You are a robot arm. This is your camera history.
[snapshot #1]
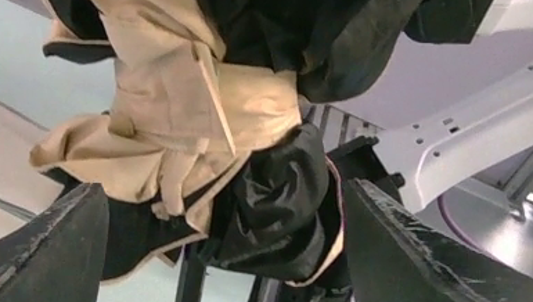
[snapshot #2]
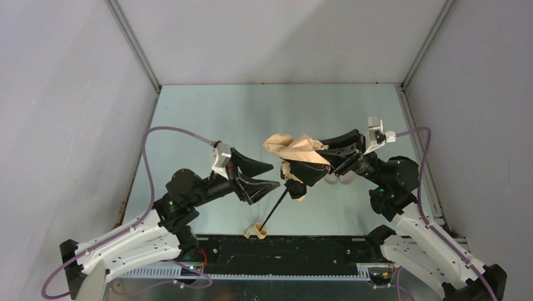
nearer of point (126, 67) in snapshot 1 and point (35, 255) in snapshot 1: Point (35, 255) in snapshot 1.
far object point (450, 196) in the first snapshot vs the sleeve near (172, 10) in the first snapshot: Point (450, 196) in the first snapshot.
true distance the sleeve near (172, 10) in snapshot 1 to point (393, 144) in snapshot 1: 38.9 cm.
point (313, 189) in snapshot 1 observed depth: 20.2 cm.
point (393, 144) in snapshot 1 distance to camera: 51.6 cm.
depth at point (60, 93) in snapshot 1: 66.9 cm.
